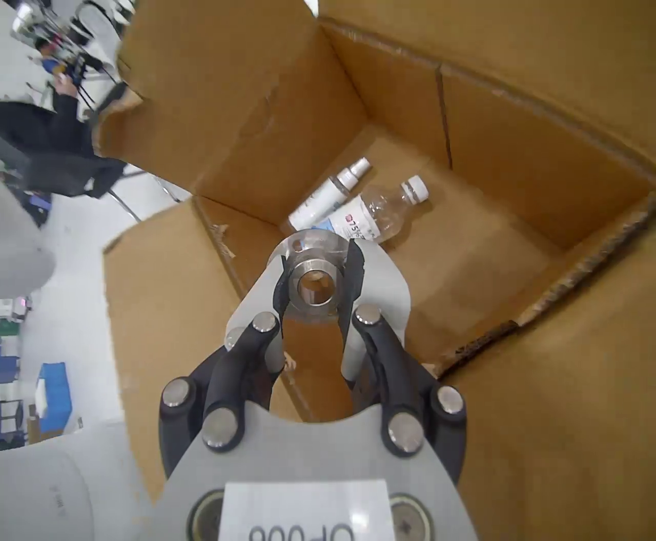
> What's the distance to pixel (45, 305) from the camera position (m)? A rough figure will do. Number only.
3.02
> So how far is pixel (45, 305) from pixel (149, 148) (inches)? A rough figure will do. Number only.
175
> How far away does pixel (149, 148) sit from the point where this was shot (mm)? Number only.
242
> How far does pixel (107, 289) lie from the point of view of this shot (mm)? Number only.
243
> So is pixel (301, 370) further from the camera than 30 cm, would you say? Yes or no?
no
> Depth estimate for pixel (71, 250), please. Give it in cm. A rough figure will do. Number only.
290
